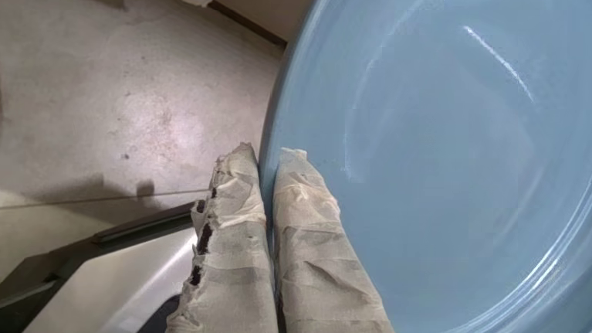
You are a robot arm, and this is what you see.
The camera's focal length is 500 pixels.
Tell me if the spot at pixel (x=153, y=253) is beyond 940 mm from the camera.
No
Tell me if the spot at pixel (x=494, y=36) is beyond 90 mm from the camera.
Yes
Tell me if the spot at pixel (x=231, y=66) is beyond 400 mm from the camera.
Yes
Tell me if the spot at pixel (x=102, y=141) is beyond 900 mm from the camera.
No
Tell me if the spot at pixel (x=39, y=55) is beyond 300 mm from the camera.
Yes
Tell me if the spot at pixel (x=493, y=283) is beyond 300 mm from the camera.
No
